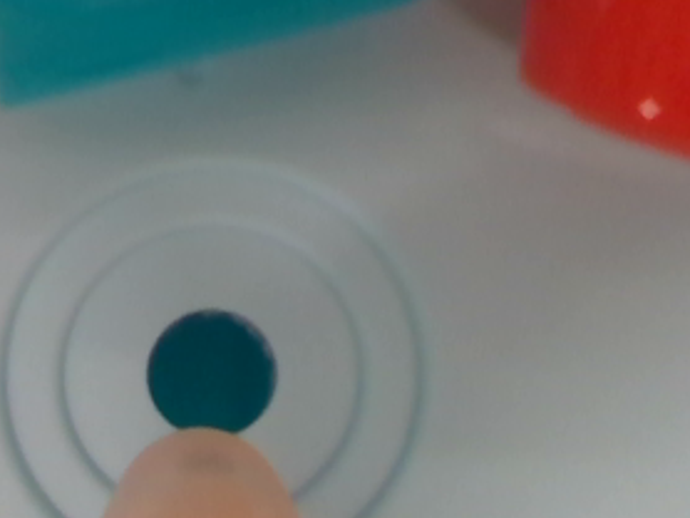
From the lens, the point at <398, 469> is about 21.4 cm away.
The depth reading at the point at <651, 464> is 21.8 cm.
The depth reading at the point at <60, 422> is 20.7 cm.
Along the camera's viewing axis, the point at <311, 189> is 20.8 cm out.
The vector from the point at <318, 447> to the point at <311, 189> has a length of 3.6 cm.
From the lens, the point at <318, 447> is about 21.3 cm away.
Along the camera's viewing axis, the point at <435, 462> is 21.5 cm out.
